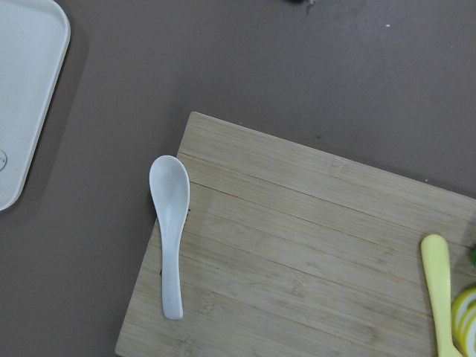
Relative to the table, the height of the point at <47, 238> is 0.0 inches.
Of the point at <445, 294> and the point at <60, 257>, the point at <445, 294> is higher.
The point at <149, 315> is 0.7 inches above the table.
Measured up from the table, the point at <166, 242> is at 1.2 inches.
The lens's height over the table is 13.0 inches.
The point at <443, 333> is 1.0 inches above the table.
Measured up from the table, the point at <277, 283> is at 0.6 inches.
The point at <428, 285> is 0.9 inches above the table.
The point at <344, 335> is 0.6 inches above the table.
